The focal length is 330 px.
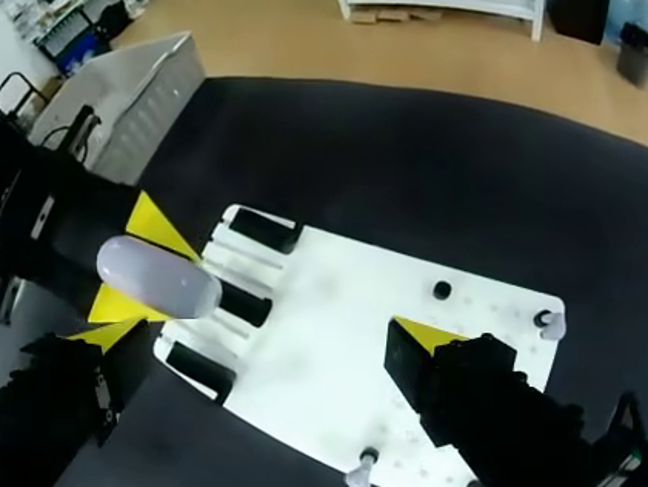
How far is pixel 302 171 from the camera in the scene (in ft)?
0.98

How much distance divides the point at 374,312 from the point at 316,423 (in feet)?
0.29

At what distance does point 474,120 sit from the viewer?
0.893ft

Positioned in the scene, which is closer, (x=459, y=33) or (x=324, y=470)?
(x=324, y=470)

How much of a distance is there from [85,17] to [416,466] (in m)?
4.41

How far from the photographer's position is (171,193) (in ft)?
1.09

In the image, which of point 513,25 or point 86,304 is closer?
point 86,304

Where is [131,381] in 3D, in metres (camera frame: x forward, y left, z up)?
(0.082, 0.057, -0.045)

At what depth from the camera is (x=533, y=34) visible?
3.991 feet

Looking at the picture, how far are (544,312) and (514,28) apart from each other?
1888mm

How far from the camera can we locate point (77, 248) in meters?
0.13

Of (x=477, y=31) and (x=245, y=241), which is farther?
(x=477, y=31)

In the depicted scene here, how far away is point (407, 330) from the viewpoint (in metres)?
0.10

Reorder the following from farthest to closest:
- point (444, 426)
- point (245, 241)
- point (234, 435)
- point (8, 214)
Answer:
1. point (245, 241)
2. point (234, 435)
3. point (8, 214)
4. point (444, 426)

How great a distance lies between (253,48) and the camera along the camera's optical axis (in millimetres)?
1724

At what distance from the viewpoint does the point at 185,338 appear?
250 mm

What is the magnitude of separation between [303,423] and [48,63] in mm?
4206

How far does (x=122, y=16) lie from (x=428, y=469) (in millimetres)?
4698

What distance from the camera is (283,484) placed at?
0.19 m

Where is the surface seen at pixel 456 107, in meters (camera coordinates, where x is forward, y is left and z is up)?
(0.283, -0.135, 0.129)

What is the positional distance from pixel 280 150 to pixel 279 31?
1908mm

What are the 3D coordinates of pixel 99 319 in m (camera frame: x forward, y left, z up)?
(0.116, 0.096, -0.037)

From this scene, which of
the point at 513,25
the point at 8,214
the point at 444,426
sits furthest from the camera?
the point at 513,25
